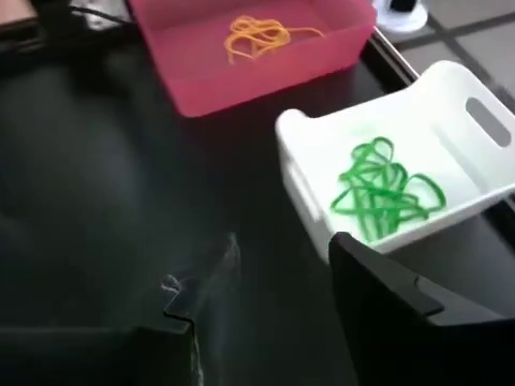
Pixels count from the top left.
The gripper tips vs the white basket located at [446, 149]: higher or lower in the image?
Lower
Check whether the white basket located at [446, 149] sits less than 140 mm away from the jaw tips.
No
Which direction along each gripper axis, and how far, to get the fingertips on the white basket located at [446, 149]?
Right 190 mm, down 32 mm, forward 262 mm
